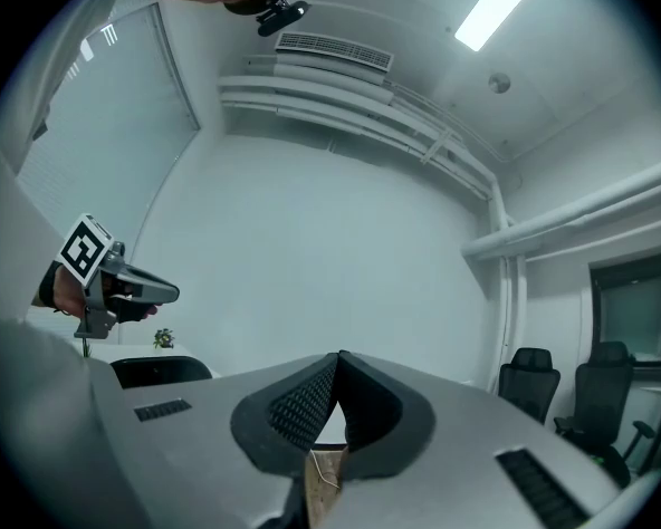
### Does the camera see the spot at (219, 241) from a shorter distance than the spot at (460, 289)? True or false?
True.

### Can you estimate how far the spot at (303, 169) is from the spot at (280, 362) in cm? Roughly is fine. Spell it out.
One hundred fifty-nine centimetres.

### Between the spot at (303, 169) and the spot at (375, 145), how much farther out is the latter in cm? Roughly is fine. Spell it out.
Twenty-two centimetres.

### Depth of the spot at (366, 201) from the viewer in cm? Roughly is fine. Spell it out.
One hundred forty-four centimetres.

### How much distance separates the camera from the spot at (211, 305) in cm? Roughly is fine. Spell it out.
One hundred seven centimetres.

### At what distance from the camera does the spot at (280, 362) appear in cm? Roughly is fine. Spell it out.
One hundred seven centimetres.

